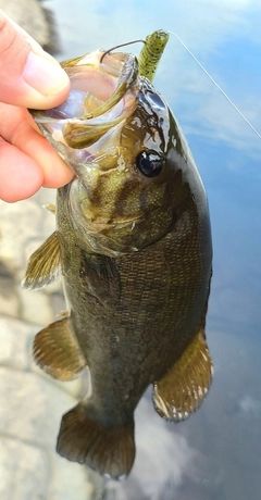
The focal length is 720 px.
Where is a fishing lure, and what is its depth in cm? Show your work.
Position in the image: (152, 53)
Endpoints: (144, 75), (161, 29)
Size in the image = √((161 − 144)² + (75 − 29)²) = 49 px
Actual size ≈ 2.0 cm
Distance = focal length × actual size ÷ size in the image = 720 × 2.0 ÷ 49 = 29.4 cm
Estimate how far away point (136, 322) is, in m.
0.33
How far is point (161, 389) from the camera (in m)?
0.36
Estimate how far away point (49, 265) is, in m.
0.34
